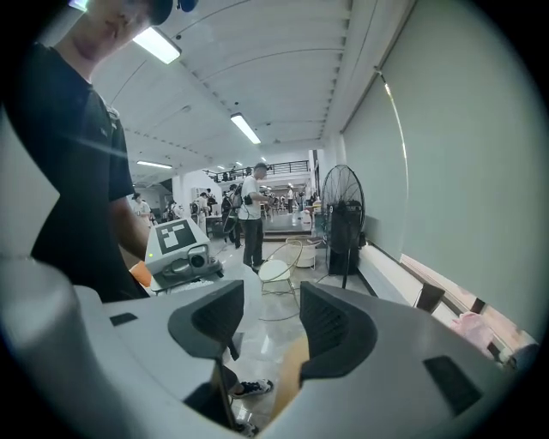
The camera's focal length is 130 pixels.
I want to know how far pixel 328,125 is from pixel 203,152. Measure in m. Digits only. 3.57
When you look at this picture and think about how far things are from the camera, which would you say is nearer, pixel 289,178 or pixel 383,266? pixel 383,266
How far off is pixel 306,225 from pixel 383,266 (m)? Digits only. 2.74
What depth would a depth sensor at the camera report for pixel 306,225 (m)? Digits only. 3.85
How far is pixel 328,125 from where the picture was taken (m)? Digits only. 2.43
